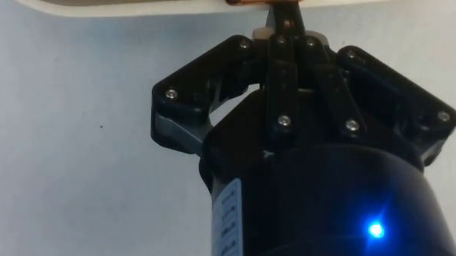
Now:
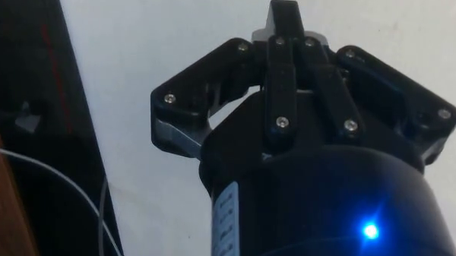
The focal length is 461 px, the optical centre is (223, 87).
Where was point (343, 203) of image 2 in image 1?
on the gripper
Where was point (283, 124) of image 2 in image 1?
moved
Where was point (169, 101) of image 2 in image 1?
moved
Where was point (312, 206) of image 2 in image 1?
on the gripper
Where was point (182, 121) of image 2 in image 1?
moved
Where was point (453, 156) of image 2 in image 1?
out of view
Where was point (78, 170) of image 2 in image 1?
out of view
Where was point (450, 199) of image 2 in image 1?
out of view
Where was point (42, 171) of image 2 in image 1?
out of view
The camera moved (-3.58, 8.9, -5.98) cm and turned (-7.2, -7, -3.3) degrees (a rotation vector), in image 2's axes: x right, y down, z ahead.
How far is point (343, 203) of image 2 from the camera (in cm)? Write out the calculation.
Match in image 1: it moves with the camera, so can't triangulate
Depth: about 10.9 cm
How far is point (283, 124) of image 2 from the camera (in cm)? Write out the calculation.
Match in image 1: it moved, so can't triangulate
Depth: about 13.5 cm
